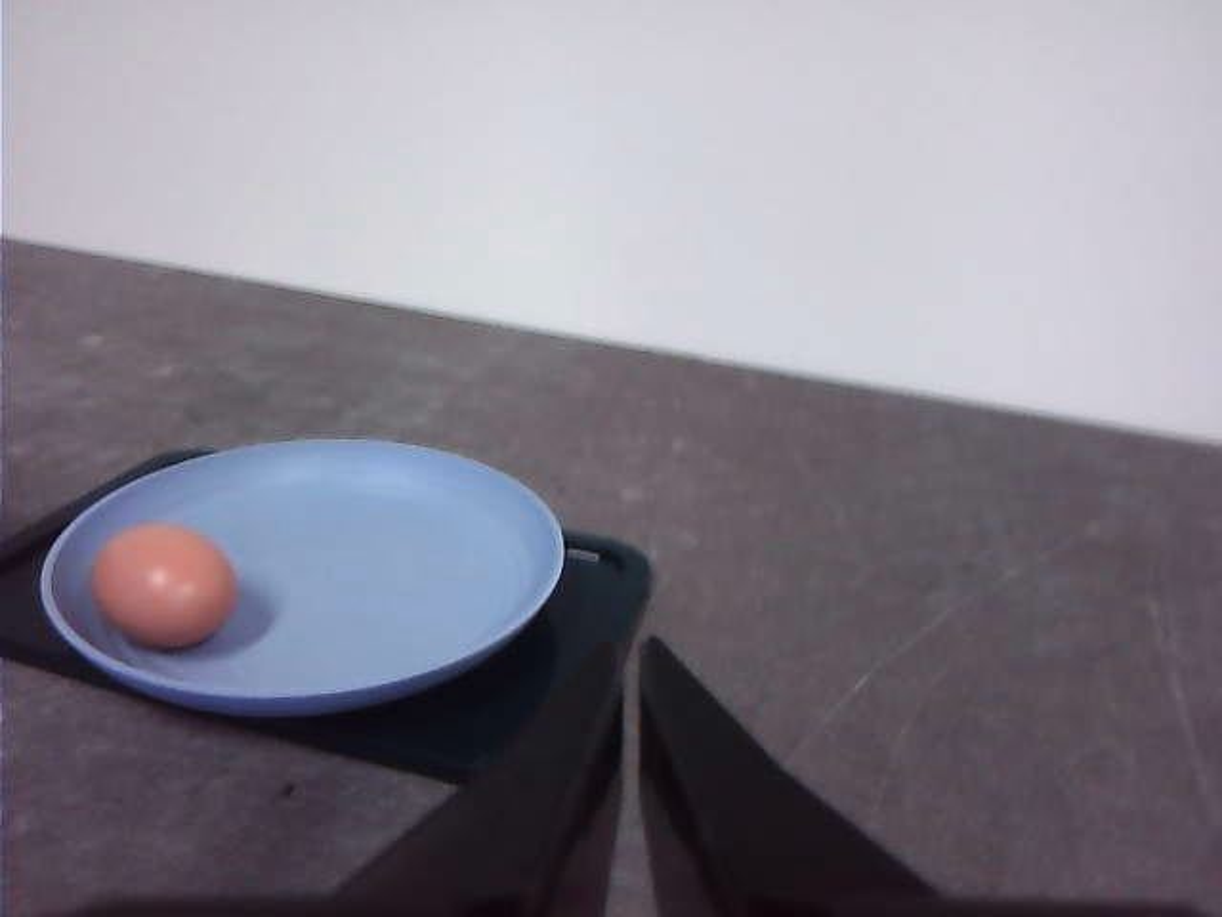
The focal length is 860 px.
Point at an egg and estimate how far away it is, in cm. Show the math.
Position in the image: (163, 583)
Edges: (98, 552), (226, 616)
Size in the image = √((226 - 98)² + (616 - 552)²) = 143 px
Real size ≈ 5.0 cm
Distance = focal length · real size / size in the image = 860 · 5.0 / 143 = 30.1 cm
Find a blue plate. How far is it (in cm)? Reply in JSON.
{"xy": [388, 562], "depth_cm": 39.1}
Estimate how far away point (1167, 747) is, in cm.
35.2
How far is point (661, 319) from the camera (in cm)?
74.1
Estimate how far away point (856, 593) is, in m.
0.431
